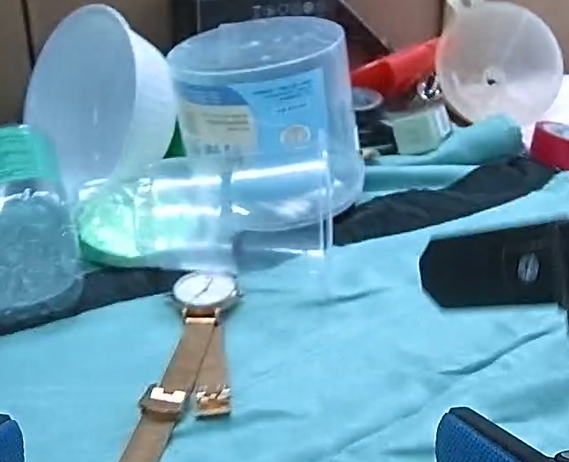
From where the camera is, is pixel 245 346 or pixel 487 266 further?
pixel 245 346

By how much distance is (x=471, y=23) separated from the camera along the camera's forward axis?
42.5 cm

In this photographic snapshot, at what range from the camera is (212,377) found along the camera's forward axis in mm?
227

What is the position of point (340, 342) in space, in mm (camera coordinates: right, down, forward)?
(21, 42, 245)

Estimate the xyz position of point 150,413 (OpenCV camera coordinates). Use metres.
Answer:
(-0.043, 0.060, 0.207)

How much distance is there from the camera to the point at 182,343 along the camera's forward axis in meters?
0.243

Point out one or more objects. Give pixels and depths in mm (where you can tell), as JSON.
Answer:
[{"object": "white bowl", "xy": [101, 95], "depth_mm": 333}, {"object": "green lid", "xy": [1, 158], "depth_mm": 262}, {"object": "clear tub", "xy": [267, 111]}, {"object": "black box", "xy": [258, 3], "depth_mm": 384}, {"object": "teal cloth", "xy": [338, 367], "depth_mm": 233}, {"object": "gold wristwatch", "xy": [178, 367], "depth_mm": 230}]

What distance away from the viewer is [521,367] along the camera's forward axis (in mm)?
230

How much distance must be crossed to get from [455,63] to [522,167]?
0.099 meters

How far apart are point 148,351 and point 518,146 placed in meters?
0.260

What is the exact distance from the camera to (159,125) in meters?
0.330

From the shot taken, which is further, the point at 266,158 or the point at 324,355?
the point at 266,158

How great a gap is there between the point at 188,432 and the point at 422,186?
212mm

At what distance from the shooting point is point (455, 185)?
1.176ft

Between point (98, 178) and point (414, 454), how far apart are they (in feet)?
0.670

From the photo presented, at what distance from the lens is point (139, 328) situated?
0.251 metres

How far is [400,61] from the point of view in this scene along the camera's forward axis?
428mm

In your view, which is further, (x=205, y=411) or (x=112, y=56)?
(x=112, y=56)
